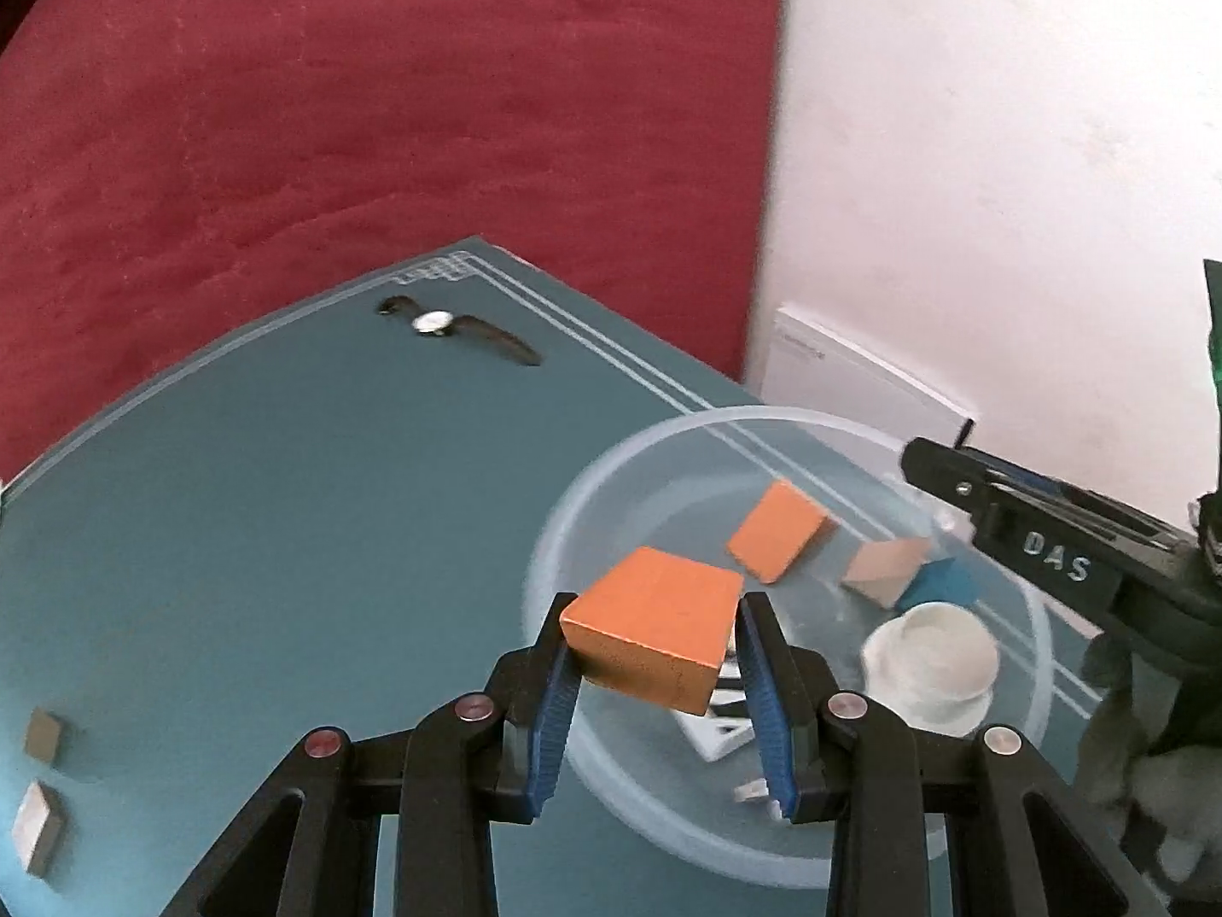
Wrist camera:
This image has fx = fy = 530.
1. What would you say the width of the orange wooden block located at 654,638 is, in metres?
0.032
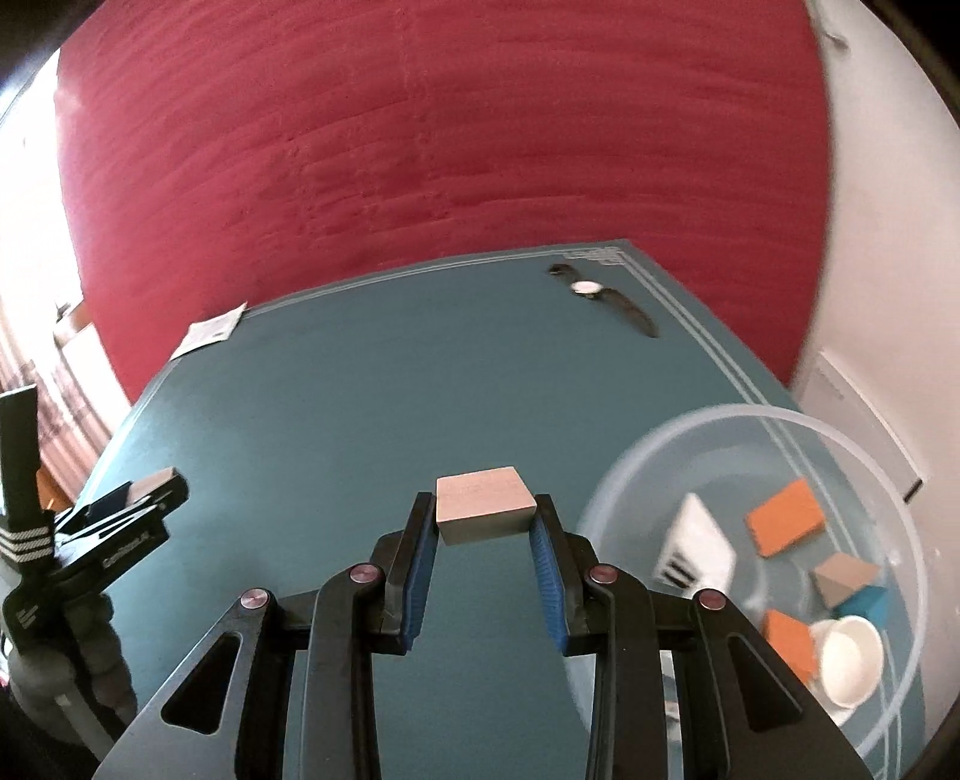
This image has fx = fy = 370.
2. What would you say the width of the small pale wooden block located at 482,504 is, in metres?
0.030
